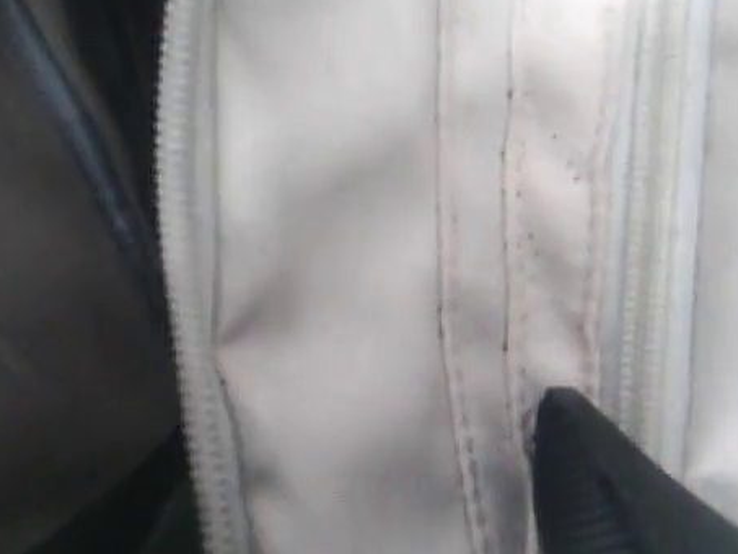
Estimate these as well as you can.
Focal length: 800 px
Estimate how far from the lens the point at column 497, row 202 is. 118 millimetres
If I'm looking through this camera, how far away is the point at column 520, row 228? 119 millimetres
Which is further into the scene, the point at column 518, row 64 or the point at column 654, row 489? the point at column 518, row 64
Estimate the camera's range to the point at column 584, row 536. 97 millimetres
is the point at column 515, row 105 further away than 60 millimetres from cam
Yes or no? yes
depth of the point at column 575, row 378 123 millimetres
